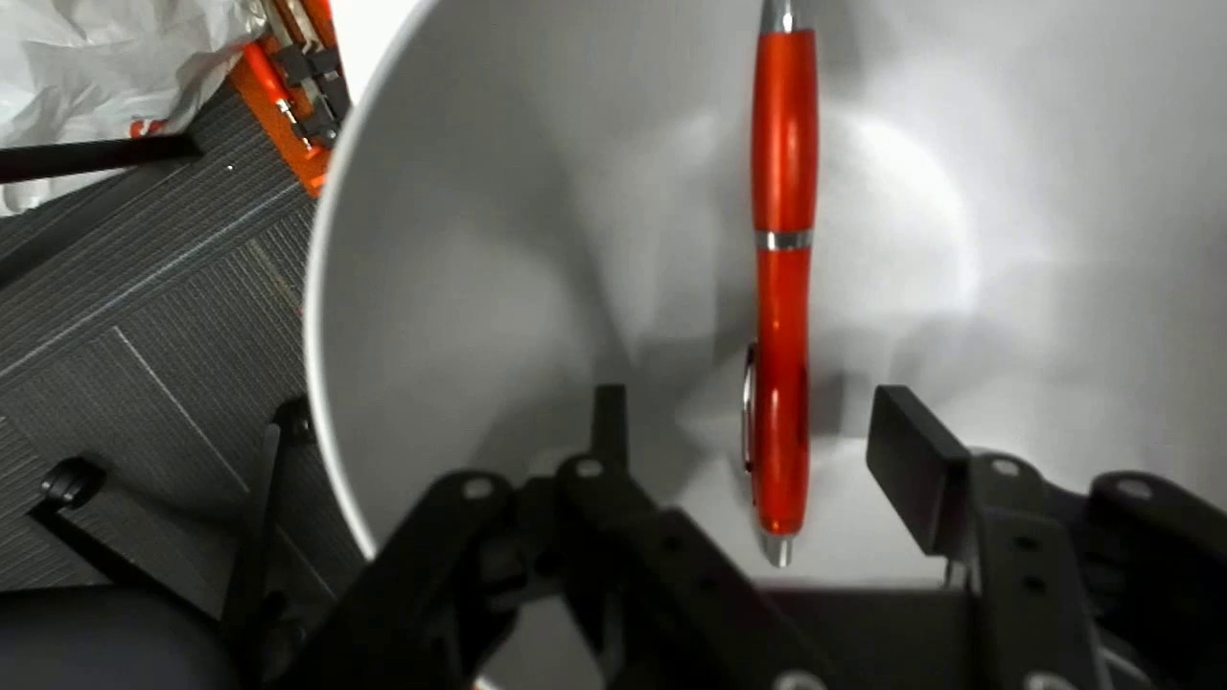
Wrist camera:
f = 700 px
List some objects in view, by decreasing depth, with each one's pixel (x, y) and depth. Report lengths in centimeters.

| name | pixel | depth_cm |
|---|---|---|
| white plastic bag | [71, 70] | 67.1 |
| black office chair | [133, 632] | 60.9 |
| white bowl | [529, 205] | 14.1 |
| red pen | [784, 145] | 12.8 |

